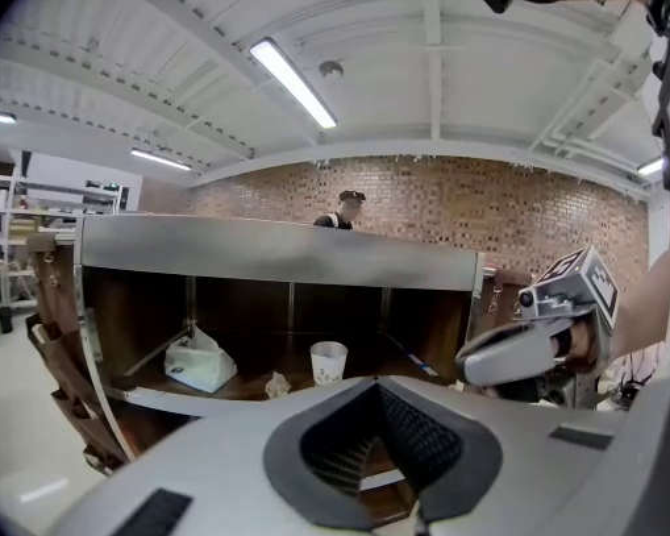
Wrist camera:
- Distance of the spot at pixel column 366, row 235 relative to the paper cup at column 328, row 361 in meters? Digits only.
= 0.236
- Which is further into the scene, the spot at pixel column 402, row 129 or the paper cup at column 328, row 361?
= spot at pixel column 402, row 129
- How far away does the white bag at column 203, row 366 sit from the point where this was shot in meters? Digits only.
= 0.333
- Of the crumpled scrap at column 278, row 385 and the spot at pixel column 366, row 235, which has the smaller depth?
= spot at pixel column 366, row 235
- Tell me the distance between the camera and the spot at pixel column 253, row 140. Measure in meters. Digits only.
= 2.734
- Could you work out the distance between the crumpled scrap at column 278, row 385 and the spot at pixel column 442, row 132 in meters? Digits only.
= 2.886
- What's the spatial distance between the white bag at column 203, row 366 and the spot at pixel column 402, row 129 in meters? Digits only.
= 2.874
